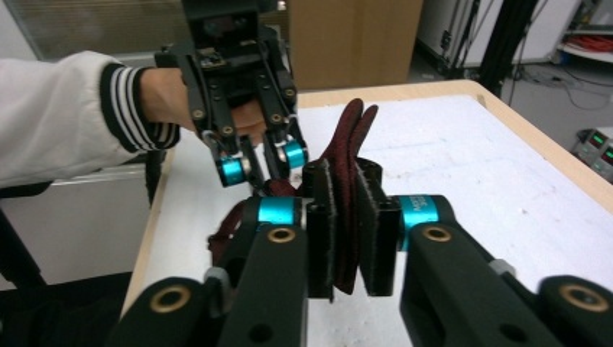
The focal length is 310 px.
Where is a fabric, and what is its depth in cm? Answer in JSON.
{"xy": [75, 129], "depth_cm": 28.5}
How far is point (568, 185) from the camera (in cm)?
38.4
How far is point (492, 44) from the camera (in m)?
1.21
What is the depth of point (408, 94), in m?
0.61
